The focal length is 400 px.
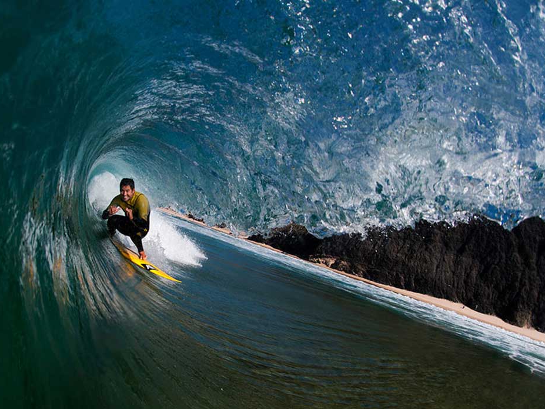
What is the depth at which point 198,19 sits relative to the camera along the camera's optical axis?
5.65m

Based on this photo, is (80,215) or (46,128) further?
(80,215)

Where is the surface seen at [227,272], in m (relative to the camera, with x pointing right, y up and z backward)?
(-1.38, -2.05, -11.96)

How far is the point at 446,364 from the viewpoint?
889 cm

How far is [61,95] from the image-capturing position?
3.51 metres

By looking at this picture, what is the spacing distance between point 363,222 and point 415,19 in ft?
22.5

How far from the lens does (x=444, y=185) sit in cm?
1029

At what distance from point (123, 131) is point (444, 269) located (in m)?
40.6

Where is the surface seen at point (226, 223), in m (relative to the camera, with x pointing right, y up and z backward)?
(-1.58, -0.63, -13.32)

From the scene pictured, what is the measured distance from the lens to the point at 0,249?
242 cm

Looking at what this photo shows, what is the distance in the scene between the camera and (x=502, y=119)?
8006 mm

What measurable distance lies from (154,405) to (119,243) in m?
6.44

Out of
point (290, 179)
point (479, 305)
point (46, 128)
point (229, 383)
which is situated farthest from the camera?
point (479, 305)

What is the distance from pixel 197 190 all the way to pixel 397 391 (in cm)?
949

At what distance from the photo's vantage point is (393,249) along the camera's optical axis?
143ft

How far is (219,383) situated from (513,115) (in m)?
7.46

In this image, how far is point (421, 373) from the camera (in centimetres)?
718

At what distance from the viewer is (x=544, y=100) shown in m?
7.56

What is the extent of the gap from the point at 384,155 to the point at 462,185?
261 cm

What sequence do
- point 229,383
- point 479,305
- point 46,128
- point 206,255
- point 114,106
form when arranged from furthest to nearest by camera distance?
point 479,305 > point 206,255 > point 114,106 > point 229,383 > point 46,128

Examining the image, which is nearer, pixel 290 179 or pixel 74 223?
pixel 74 223

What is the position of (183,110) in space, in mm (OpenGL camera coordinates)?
(-2089, 2210, -9234)

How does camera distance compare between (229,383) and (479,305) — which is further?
(479,305)
